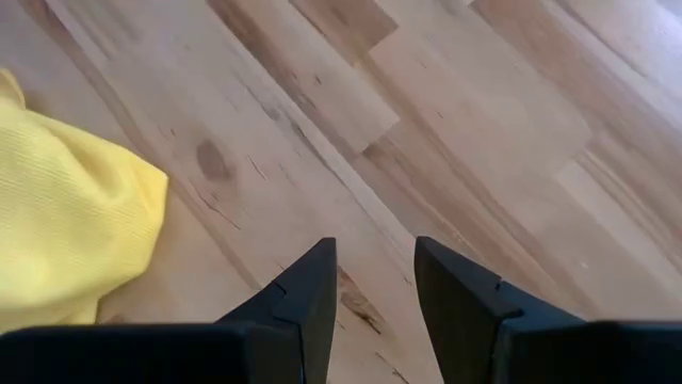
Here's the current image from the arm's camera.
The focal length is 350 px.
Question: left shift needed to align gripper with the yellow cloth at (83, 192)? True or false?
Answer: true

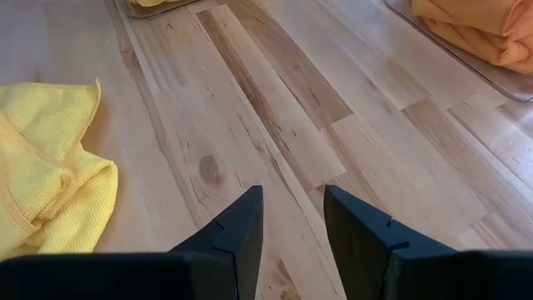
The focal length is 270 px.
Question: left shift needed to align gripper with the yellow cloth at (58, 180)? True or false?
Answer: true

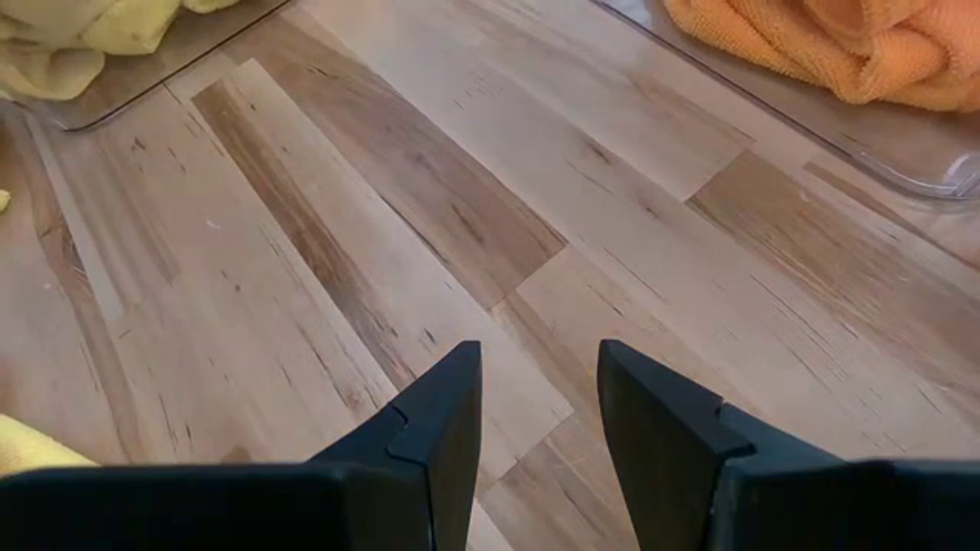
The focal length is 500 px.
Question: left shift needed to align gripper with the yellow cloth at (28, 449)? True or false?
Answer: true

